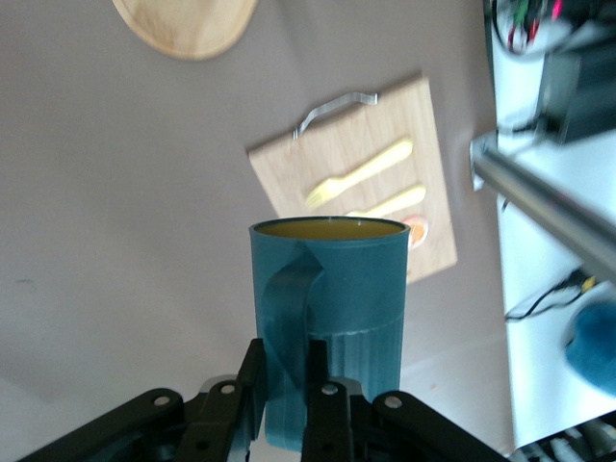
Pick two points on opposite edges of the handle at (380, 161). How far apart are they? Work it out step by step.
True size ≈ 10.3 cm
Edges: (344, 181), (412, 144)
Size in the image = √((412 − 344)² + (181 − 144)²) = 77 px
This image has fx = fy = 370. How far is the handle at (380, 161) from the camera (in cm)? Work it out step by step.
Distance = focal length × true size / size in the image = 370 × 10.3 / 77 = 49.5 cm
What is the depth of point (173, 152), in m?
0.454
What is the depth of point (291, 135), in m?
0.465
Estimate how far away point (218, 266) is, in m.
0.566
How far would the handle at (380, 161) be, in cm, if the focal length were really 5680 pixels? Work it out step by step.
Distance = focal length × true size / size in the image = 5680 × 10.3 / 77 = 759.8 cm
